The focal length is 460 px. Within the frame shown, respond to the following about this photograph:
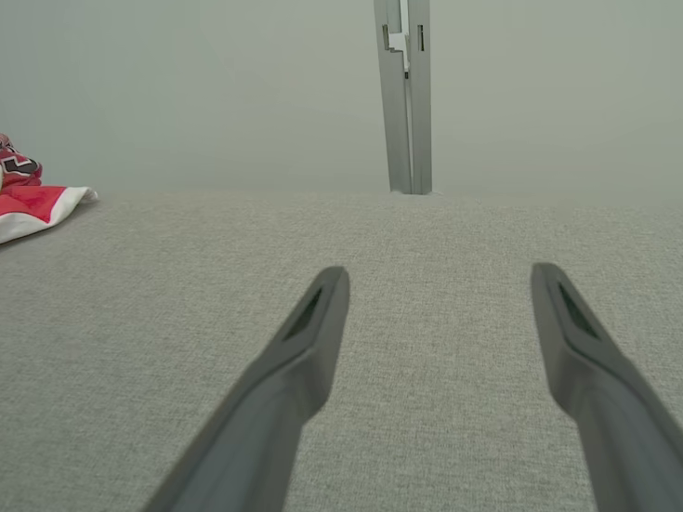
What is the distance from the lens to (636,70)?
57.9 centimetres

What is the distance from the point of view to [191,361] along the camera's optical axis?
28.7cm

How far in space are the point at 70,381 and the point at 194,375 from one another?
72 mm

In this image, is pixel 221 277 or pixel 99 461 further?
pixel 221 277

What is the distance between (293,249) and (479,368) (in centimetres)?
18.8

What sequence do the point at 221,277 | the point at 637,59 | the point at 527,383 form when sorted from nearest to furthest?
the point at 527,383 → the point at 221,277 → the point at 637,59

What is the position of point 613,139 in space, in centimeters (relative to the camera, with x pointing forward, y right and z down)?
(63.3, 41.1, -17.6)

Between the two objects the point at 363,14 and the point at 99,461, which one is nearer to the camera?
the point at 99,461

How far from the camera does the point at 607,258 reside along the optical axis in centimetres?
32.1

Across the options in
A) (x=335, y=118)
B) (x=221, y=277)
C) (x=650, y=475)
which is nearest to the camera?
(x=650, y=475)

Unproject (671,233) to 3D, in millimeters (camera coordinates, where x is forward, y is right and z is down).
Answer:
(347, 278, -18)

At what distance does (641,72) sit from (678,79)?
5.3cm

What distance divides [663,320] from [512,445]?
0.14m

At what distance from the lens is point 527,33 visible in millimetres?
603

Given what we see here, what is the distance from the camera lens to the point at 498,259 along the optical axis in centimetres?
33.2

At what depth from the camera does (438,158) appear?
29.24 inches

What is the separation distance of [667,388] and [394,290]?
17.2 centimetres

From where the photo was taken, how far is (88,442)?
0.25 metres

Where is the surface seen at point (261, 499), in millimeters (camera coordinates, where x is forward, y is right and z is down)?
(70, -11, 35)

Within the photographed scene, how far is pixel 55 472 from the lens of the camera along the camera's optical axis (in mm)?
242

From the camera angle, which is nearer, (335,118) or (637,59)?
(637,59)

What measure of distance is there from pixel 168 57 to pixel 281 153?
0.767 ft

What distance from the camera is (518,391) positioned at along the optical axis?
23.3cm
